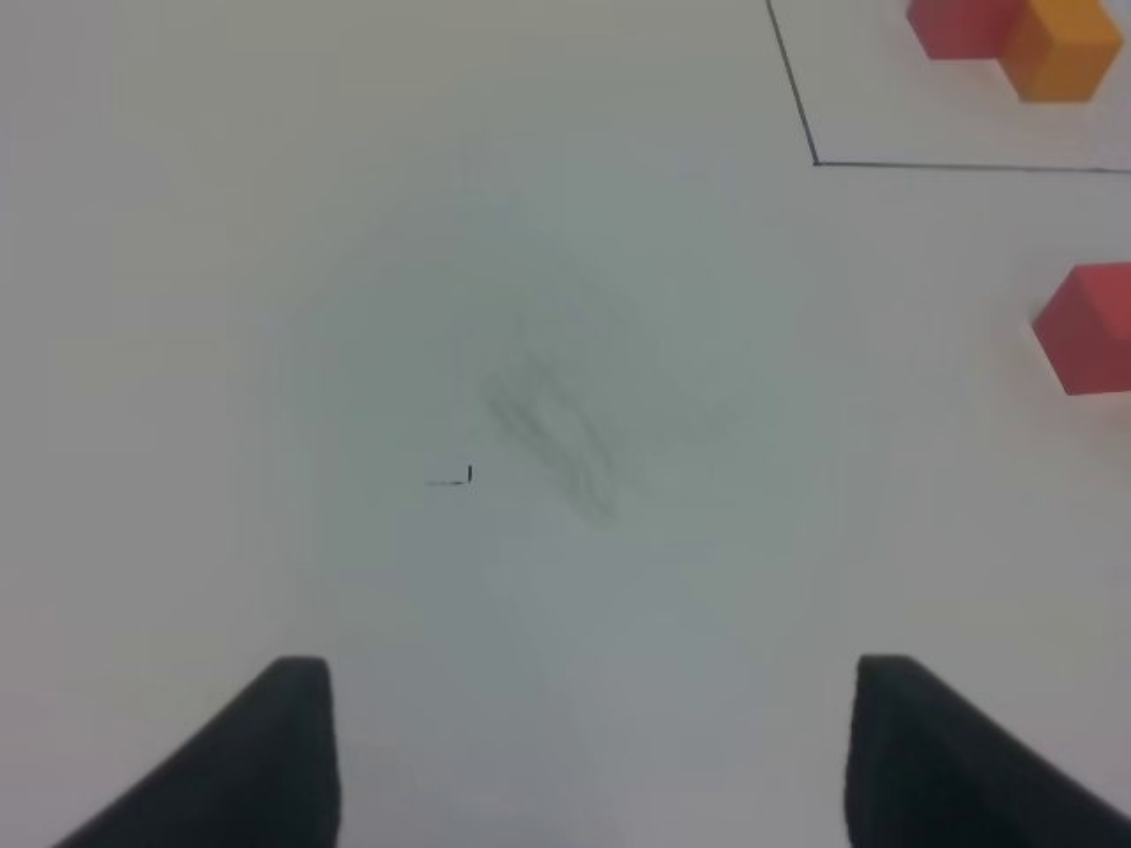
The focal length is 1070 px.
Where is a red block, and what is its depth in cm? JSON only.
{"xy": [1082, 327], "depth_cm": 46.4}
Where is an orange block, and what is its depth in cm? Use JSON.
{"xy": [1062, 48], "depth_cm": 57.5}
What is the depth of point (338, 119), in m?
0.544
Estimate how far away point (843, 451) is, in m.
0.447
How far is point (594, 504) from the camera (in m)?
0.422
